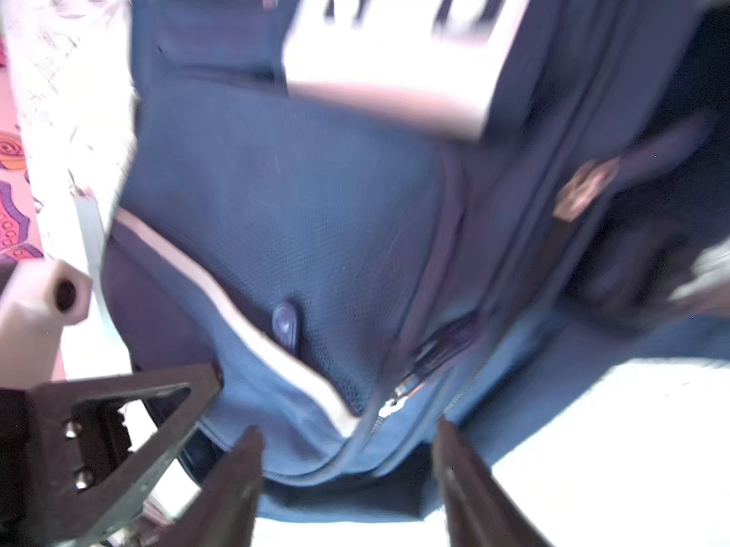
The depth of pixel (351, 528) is 0.260m.
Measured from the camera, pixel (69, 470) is 0.122m away.
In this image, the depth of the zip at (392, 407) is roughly 0.120m.
